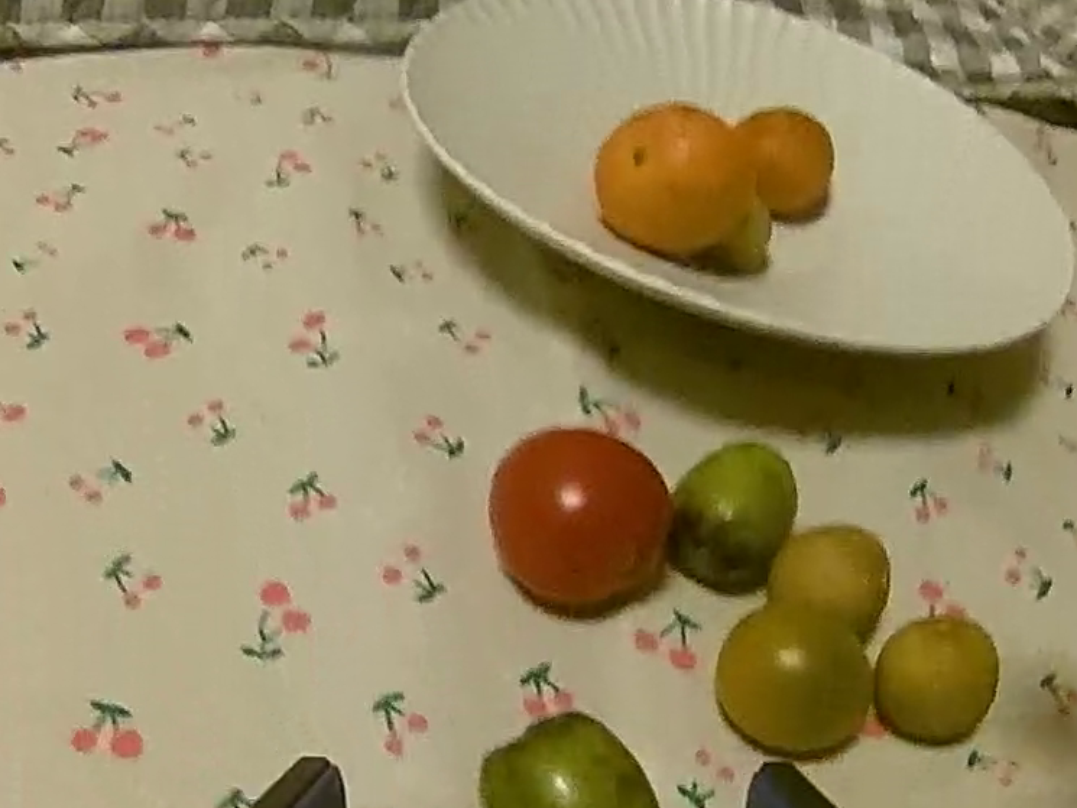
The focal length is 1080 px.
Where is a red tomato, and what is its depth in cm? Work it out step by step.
Pixel: (577, 518)
Edges: (489, 522), (672, 522)
Span in the image = 672 − 489 = 183 px
Real span ≈ 3.7 cm
Depth = focal length × real span ÷ span in the image = 1080 × 3.7 ÷ 183 = 21.8 cm
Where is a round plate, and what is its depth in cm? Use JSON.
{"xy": [923, 279], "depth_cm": 30.7}
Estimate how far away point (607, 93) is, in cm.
35.1
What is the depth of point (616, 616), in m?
0.23
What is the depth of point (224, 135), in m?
0.32
